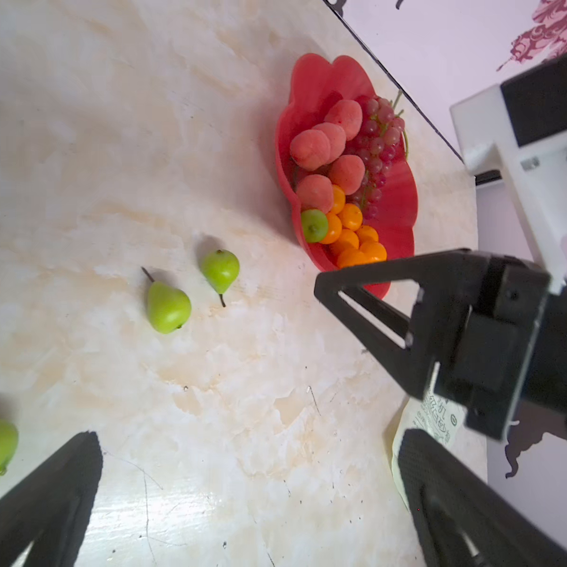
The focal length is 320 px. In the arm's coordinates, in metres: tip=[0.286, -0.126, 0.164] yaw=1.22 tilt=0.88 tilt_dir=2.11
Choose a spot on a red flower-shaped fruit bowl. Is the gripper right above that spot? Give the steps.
Red flower-shaped fruit bowl: at (309, 89)
Where the gripper would land: (106, 385)
Gap right in the picture ≈ 0.176 m
Gap up in the picture ≈ 0.269 m
Picture right, in the arm's axes = (cos(yaw), sin(yaw)) = (cos(1.22), sin(1.22)) = (0.344, 0.939)
Picture up, in the arm's axes = (-sin(yaw), cos(yaw)) = (-0.939, 0.344)
Move = gap right × picture right + gap up × picture up = 0.176 × (0.344, 0.939) + 0.269 × (-0.939, 0.344) = (-0.192, 0.258) m
Target = tip + move = (0.286, -0.126) + (-0.192, 0.258) = (0.094, 0.132) m
Distance to move = √((-0.192)² + 0.258²) = 0.322 m
Lined up (within 0.02 m)? 0.322 ≥ 0.02, so no
